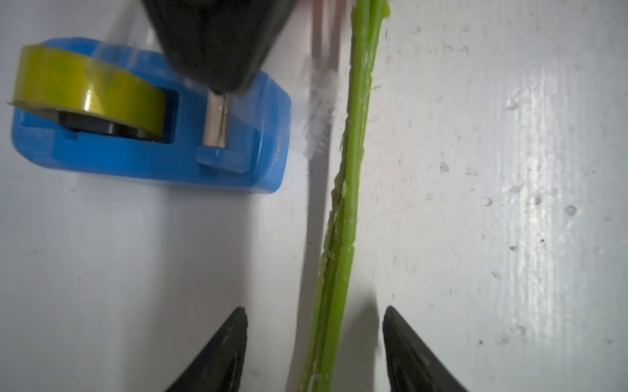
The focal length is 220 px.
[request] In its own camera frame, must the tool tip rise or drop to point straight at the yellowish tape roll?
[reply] up
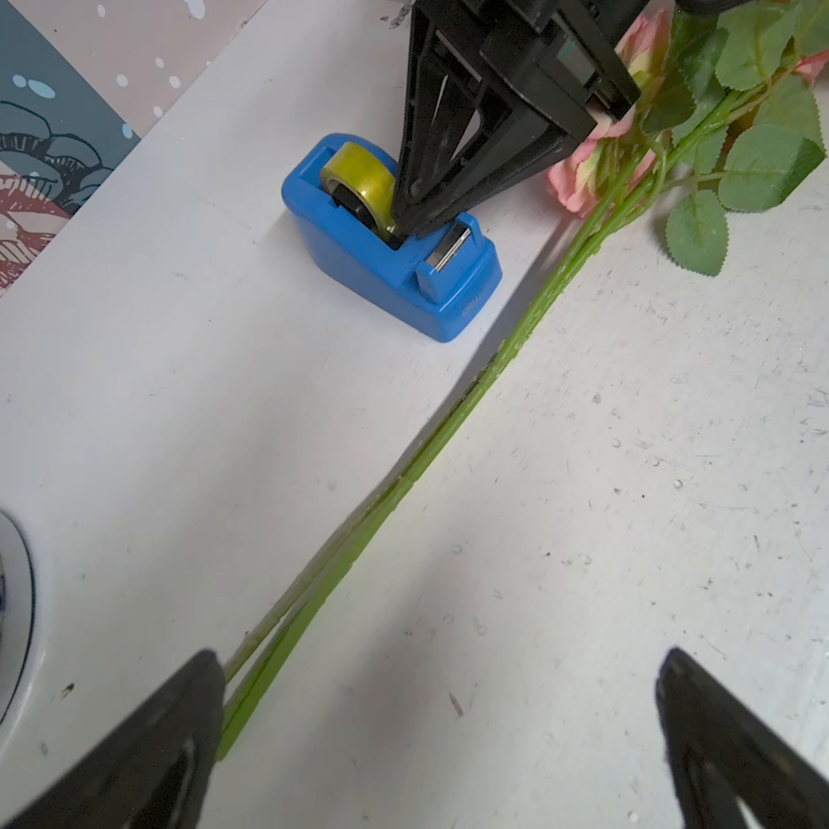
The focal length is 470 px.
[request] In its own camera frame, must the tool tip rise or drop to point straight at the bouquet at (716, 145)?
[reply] up
